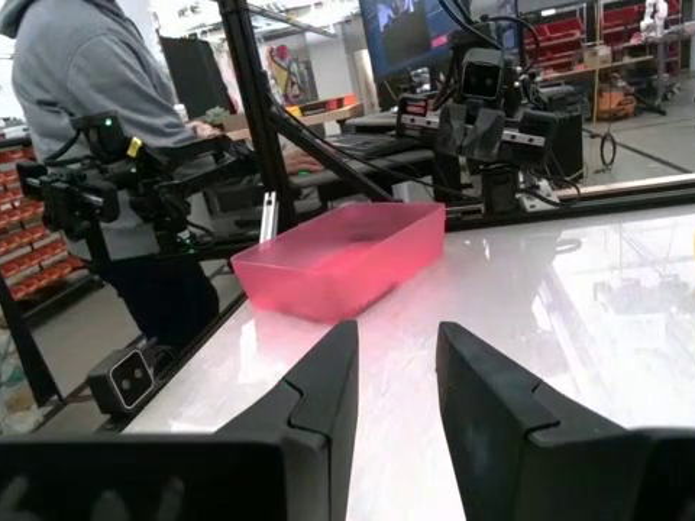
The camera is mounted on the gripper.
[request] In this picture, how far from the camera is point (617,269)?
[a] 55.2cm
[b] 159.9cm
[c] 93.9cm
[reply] [a] 55.2cm
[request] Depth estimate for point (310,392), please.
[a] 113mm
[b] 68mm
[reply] [b] 68mm
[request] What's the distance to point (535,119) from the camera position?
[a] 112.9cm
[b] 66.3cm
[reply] [b] 66.3cm
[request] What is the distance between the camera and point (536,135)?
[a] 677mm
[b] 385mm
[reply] [a] 677mm
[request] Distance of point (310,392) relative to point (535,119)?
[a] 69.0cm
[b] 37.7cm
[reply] [a] 69.0cm
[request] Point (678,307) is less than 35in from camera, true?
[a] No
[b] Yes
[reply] [b] Yes
